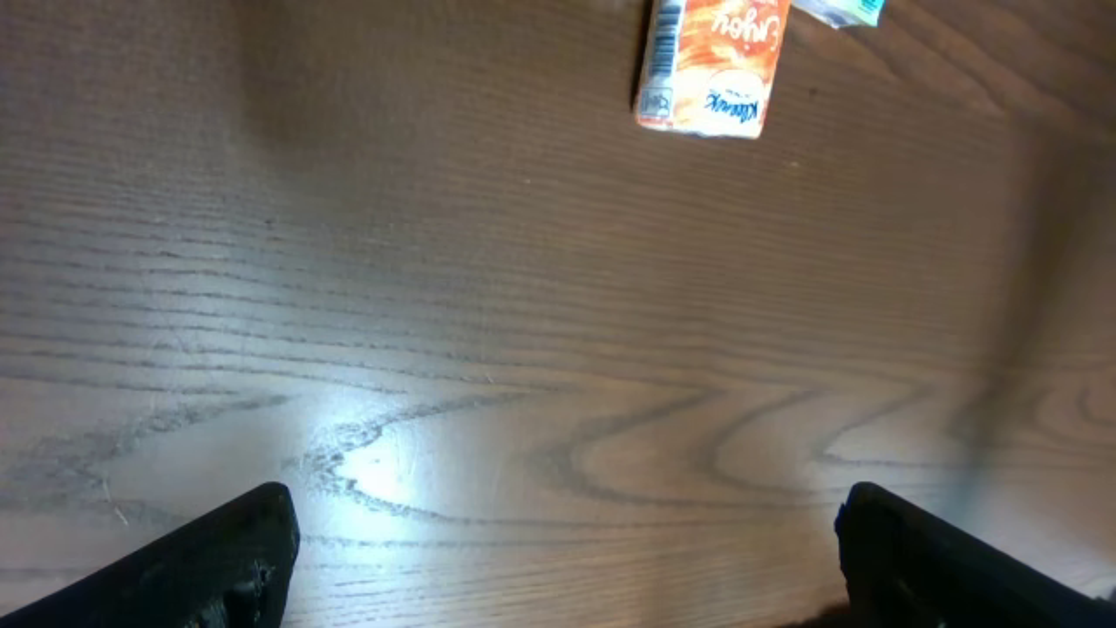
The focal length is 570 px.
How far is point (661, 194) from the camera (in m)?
0.273
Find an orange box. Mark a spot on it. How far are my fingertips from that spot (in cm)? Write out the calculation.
Where the fingertips would meet: at (555, 516), depth ≈ 9.5 cm
Orange box: at (715, 37), depth ≈ 22.0 cm
Ahead = object depth - fingertip depth = 22.0 - 9.5 = 12.5 cm
Right of the fingertips ≈ 6.1 cm
Down from the fingertips ≈ -14.3 cm
Distance = sqrt(ahead^2 + right^2 + down^2) = sqrt(12.5^2 + 6.1^2 + (-14.3)^2) = 19.9 cm
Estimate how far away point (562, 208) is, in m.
0.254
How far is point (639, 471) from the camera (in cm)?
32.5
